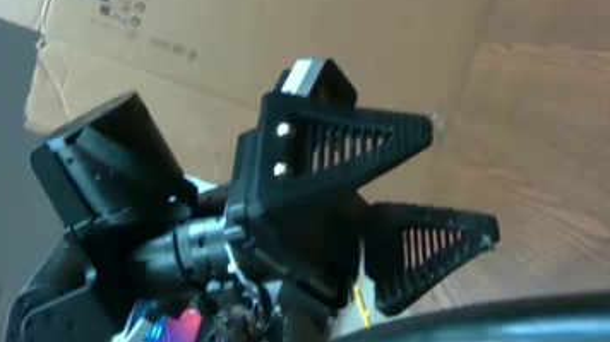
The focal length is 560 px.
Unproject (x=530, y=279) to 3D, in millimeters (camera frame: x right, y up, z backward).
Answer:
(234, -112, -599)

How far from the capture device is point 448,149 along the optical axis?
898 mm

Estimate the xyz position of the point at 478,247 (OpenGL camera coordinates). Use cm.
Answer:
(9.0, -3.9, -29.7)

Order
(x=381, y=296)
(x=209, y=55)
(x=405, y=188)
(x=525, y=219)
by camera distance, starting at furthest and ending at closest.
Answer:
(x=405, y=188) > (x=209, y=55) > (x=525, y=219) > (x=381, y=296)

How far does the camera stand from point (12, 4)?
2.678ft

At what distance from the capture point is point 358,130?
24.7 cm

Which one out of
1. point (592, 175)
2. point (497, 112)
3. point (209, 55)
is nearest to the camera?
point (592, 175)

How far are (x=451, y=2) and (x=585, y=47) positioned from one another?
0.320m

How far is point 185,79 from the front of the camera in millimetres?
879

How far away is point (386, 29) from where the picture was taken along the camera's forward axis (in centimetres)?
89.7

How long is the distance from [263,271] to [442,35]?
718 millimetres

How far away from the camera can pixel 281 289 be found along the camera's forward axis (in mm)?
300

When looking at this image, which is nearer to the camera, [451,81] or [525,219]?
[525,219]

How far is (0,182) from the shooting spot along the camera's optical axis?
3536 millimetres

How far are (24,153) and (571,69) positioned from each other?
357.1 cm

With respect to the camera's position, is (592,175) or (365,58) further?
(365,58)

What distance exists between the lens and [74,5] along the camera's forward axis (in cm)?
82.9

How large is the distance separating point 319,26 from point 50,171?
649 mm

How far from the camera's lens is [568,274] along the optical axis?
54.6cm

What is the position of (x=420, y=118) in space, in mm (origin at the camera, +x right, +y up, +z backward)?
(48, 22, -233)

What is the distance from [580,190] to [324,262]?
379mm

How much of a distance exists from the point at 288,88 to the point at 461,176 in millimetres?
559

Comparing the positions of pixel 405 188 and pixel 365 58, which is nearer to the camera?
pixel 365 58
